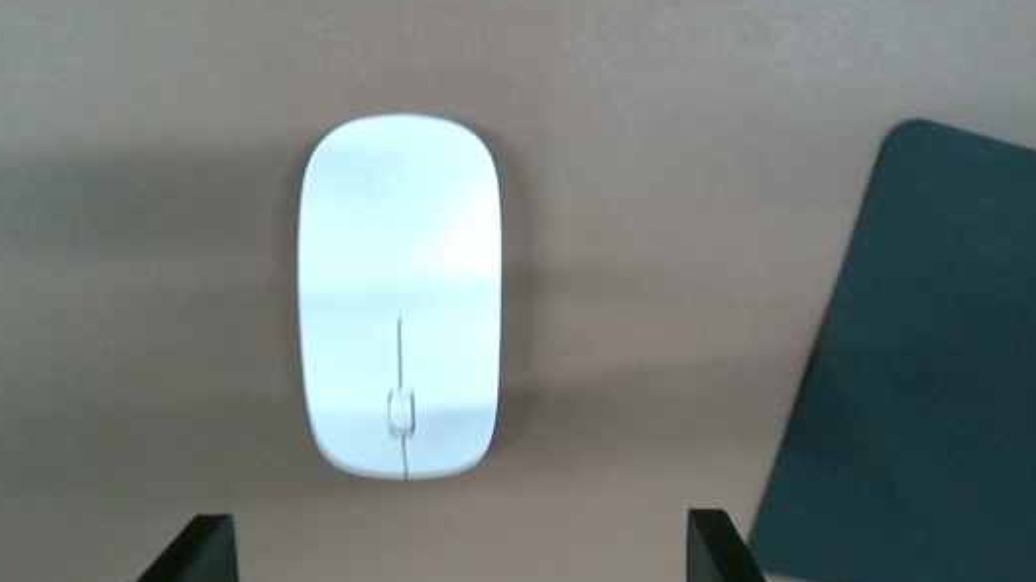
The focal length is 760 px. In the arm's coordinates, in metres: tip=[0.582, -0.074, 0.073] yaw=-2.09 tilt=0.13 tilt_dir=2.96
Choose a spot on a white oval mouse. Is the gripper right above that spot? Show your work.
White oval mouse: at (400, 219)
Going straight down, the gripper lands at: (469, 398)
Offset right in the picture ≈ -0.018 m
Offset up in the picture ≈ 0.055 m
Picture right, in the arm's axes = (cos(yaw), sin(yaw)) = (cos(-2.09), sin(-2.09)) = (-0.496, -0.868)
Picture up, in the arm's axes = (-sin(yaw), cos(yaw)) = (0.868, -0.496)
Move = offset right × picture right + offset up × picture up = -0.018 × (-0.496, -0.868) + 0.055 × (0.868, -0.496) = (0.057, -0.012) m
New position = tip + move = (0.582, -0.074) + (0.057, -0.012) = (0.639, -0.086) m
Distance to move = √(0.057² + (-0.012)²) = 0.058 m
Lined up (within 0.02 m)? 0.058 ≥ 0.02, so no
